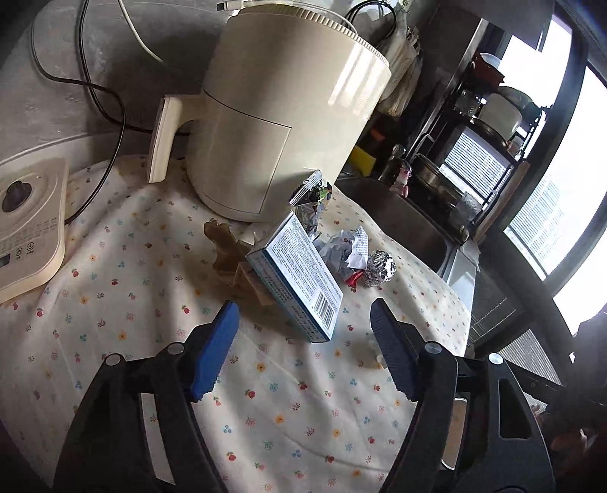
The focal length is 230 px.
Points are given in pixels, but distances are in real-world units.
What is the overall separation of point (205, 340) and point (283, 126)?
19.3 cm

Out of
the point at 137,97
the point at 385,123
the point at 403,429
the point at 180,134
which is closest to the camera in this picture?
the point at 403,429

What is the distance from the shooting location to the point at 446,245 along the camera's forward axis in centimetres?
54.4

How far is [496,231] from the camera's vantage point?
65.0 cm

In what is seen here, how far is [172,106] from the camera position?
185 mm

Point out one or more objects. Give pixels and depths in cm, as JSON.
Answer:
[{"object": "cream appliance", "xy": [280, 114], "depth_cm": 19.1}, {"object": "brown paper scrap", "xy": [227, 246], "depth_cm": 20.4}, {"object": "cloth", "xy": [125, 272], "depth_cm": 16.9}, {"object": "small box", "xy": [296, 281], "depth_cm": 17.7}, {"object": "torn foil wrapper", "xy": [310, 197], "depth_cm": 24.1}, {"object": "foil ball", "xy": [379, 266], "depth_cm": 27.4}]

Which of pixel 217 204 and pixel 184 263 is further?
pixel 217 204

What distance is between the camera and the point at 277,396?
0.508 feet

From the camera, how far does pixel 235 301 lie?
0.672ft

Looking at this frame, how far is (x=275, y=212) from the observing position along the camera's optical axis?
0.917 ft

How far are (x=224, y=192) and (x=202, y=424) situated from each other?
0.735ft

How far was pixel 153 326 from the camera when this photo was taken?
15.1cm

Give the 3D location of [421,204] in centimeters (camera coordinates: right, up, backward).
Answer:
(36.2, 11.9, -63.9)

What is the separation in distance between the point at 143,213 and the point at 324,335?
0.773 feet

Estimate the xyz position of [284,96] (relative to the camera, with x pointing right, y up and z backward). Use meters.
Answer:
(-0.017, 0.132, -0.180)

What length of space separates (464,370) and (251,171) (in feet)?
0.770

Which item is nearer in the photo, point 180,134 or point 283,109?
point 283,109

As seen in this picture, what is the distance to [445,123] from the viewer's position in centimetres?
65.7
